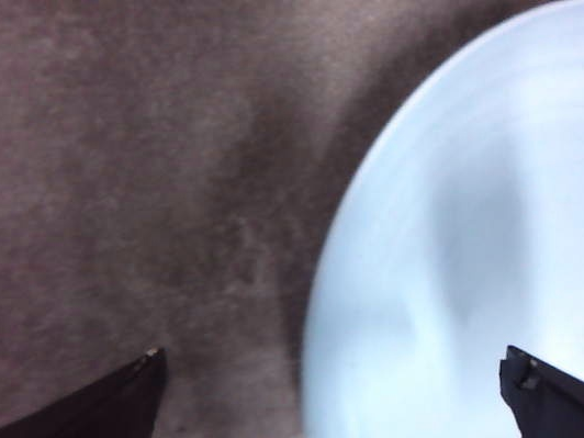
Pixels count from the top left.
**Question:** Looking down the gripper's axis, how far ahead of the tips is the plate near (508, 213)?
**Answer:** About 4.1 centimetres.

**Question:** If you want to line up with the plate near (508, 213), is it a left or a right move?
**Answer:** Right.

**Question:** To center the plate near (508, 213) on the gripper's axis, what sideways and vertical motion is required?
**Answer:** 5.6 centimetres to the right / 3.1 centimetres up.

